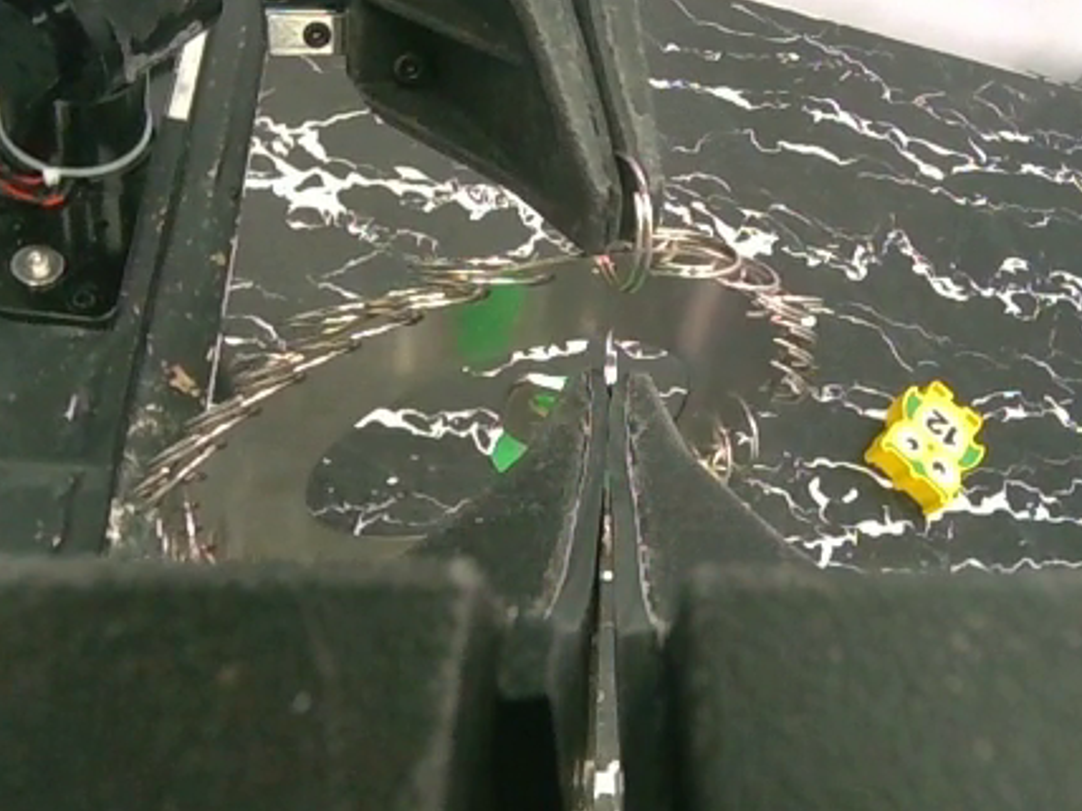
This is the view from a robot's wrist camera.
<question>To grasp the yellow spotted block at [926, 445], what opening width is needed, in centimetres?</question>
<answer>~5.1cm</answer>
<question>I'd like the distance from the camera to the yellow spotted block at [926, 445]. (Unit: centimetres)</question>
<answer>~54.7cm</answer>
